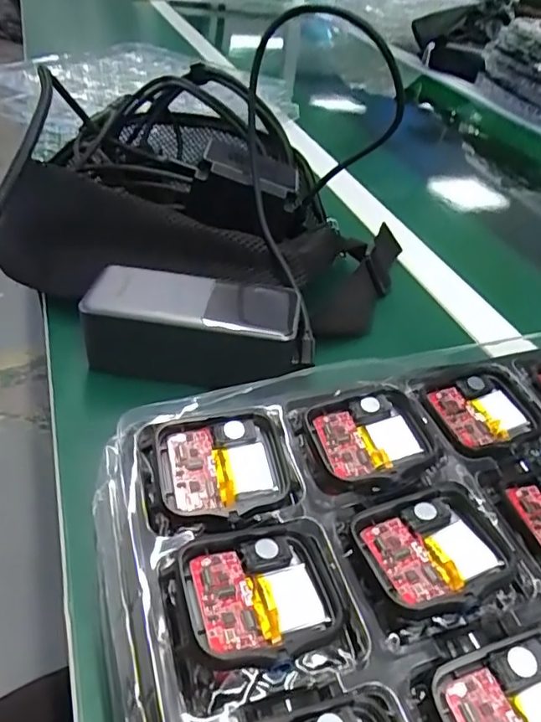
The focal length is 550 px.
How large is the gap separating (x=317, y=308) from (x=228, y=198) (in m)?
0.105

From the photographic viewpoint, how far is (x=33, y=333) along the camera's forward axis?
162.6 centimetres

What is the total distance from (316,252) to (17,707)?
42.7 centimetres

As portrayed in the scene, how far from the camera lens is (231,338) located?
0.326 meters

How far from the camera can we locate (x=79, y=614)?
243 millimetres

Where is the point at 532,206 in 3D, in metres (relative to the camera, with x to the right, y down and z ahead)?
(0.446, -0.263, 0.936)

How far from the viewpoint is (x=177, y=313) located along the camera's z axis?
32.6 cm

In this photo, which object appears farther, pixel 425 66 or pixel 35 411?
pixel 35 411

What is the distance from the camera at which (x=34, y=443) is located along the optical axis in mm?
1188

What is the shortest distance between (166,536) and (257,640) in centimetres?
4.2

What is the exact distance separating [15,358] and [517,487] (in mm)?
1340

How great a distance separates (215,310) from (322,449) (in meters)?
0.154

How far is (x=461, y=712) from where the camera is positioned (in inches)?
5.54

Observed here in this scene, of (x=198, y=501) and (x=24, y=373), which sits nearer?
(x=198, y=501)

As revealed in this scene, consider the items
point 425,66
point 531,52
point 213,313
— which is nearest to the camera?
point 213,313

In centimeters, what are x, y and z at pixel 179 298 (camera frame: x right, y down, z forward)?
(-5.5, -3.8, 33.4)

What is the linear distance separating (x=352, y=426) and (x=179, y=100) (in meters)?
0.579

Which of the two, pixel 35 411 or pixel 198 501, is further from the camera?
pixel 35 411

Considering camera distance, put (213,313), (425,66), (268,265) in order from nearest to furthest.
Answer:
(213,313)
(268,265)
(425,66)

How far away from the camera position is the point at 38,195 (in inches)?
15.37

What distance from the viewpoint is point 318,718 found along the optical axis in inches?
5.31

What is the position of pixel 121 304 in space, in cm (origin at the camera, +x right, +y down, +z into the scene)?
(-8.8, -3.4, 32.6)

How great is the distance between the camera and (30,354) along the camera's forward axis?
134.7 centimetres
